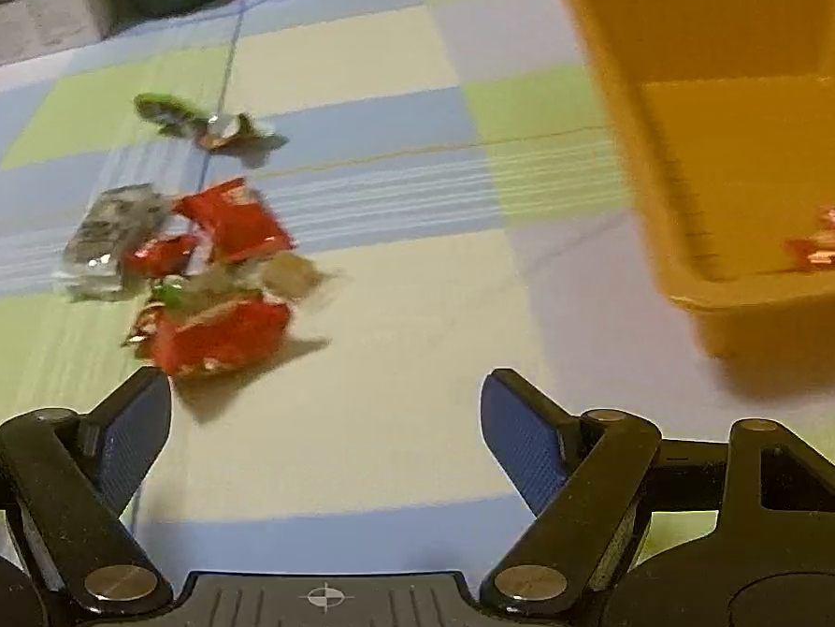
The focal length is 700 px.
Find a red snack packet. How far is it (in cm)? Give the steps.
Pixel: (245, 230)
Edges: (212, 241), (263, 204)
Size in pixels = √((263 − 212)² + (241 − 204)²) = 63 px
Actual size ≈ 3.3 cm
Distance from the camera = focal length × actual size ÷ size in pixels = 700 × 3.3 ÷ 63 = 36.7 cm
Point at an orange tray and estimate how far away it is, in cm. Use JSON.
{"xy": [759, 100], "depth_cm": 36.7}
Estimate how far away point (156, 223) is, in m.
0.398
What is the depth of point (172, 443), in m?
0.281
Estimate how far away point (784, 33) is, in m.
0.366
